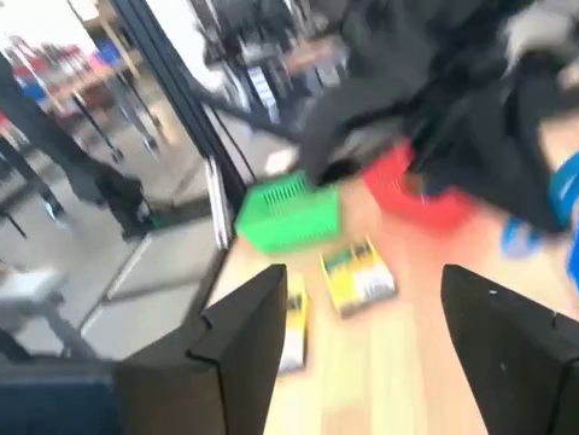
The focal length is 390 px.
**Can the hand, opened 400 millimeters, get around the green tray?**
yes

**Find the distance between the green tray and the camera.**
543 millimeters

